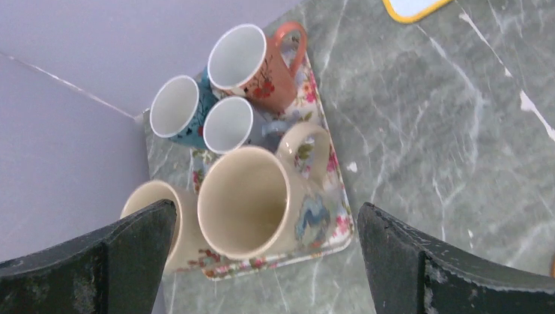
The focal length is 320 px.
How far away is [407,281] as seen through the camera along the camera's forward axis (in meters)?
0.090

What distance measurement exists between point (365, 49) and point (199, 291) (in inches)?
15.25

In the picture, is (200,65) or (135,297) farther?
(200,65)

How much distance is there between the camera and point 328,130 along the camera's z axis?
38.5 cm

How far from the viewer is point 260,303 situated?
387 millimetres

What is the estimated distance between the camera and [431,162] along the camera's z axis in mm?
336

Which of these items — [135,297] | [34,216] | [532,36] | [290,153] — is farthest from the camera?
[34,216]

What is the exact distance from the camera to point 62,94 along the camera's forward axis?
0.512 metres

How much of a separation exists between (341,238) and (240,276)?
145 mm

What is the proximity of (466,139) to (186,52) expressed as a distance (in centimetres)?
42.5

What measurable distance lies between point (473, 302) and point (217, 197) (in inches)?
10.04

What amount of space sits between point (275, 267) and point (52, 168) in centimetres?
33.1

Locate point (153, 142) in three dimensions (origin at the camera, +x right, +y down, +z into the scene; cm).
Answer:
(-21.9, -2.6, 56.9)

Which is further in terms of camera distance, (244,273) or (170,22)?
(170,22)

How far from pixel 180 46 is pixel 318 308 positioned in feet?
1.415

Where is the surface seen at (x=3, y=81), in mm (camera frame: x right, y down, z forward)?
(-374, -103, 440)

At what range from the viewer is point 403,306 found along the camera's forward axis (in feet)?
0.304

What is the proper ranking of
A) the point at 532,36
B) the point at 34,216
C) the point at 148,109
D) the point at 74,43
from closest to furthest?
the point at 532,36, the point at 34,216, the point at 74,43, the point at 148,109

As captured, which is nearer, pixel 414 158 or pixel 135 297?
pixel 135 297

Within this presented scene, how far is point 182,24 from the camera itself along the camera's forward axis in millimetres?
487

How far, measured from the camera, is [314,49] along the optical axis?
1.481 feet

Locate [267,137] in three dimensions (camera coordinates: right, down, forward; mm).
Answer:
(-11, -22, 376)

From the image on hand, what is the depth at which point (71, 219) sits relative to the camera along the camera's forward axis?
1.402 ft
